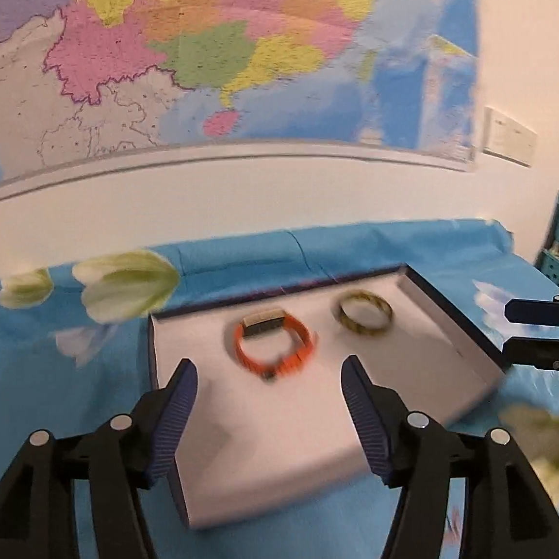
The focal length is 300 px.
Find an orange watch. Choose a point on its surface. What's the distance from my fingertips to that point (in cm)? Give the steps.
Where the fingertips would meet: pixel (267, 364), depth ≈ 13.1 cm
Orange watch: pixel (255, 325), depth ≈ 26.3 cm
Forward = object depth − fingertip depth = 26.3 − 13.1 = 13.2 cm
Right of the fingertips ≈ -1.0 cm
Down from the fingertips ≈ -0.1 cm
Distance = √(forward² + right² + down²) = √(13.2² + (-1.0)² + (-0.1)²) = 13.2 cm
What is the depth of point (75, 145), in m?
0.23
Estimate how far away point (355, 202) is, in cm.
37.7
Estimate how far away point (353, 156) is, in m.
0.34
